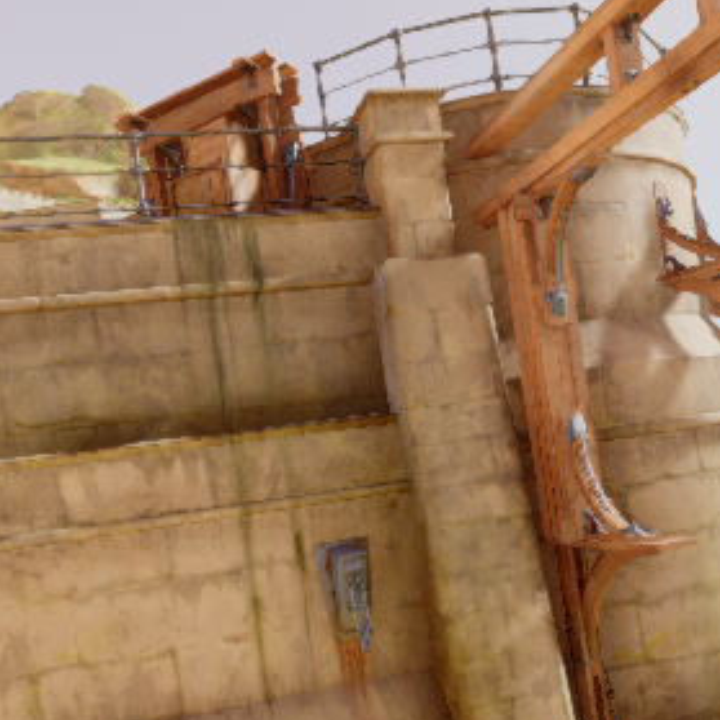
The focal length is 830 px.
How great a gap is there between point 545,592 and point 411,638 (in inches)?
53.4

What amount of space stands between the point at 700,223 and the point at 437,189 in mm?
3888

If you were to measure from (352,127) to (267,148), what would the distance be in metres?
1.26

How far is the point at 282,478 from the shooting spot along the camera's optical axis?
7.72m

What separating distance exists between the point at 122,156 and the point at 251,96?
18975 mm

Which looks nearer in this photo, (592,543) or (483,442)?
(592,543)

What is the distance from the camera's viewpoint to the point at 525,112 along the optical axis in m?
8.20

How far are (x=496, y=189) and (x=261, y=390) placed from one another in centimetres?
337

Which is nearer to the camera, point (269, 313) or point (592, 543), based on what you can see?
point (592, 543)

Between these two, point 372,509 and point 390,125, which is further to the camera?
point 390,125

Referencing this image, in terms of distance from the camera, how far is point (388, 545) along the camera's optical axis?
7912 mm

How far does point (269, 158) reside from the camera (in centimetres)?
963

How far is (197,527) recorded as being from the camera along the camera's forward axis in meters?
7.40

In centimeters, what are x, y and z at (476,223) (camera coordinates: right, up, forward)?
(120, 140, 913)

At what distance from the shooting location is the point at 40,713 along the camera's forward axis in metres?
6.70

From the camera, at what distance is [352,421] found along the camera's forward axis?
26.2 ft

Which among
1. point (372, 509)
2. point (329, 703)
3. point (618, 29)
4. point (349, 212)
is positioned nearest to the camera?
point (618, 29)

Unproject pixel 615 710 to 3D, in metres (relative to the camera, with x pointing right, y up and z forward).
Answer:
(2.53, -3.50, 8.02)

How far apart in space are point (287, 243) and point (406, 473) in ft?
8.39

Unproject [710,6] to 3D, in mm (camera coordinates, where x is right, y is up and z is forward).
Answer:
(2249, 2243, 5871)

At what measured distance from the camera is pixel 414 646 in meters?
7.81

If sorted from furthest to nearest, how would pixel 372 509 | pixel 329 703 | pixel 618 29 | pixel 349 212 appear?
1. pixel 349 212
2. pixel 372 509
3. pixel 329 703
4. pixel 618 29

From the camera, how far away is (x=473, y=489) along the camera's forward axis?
7.87 m
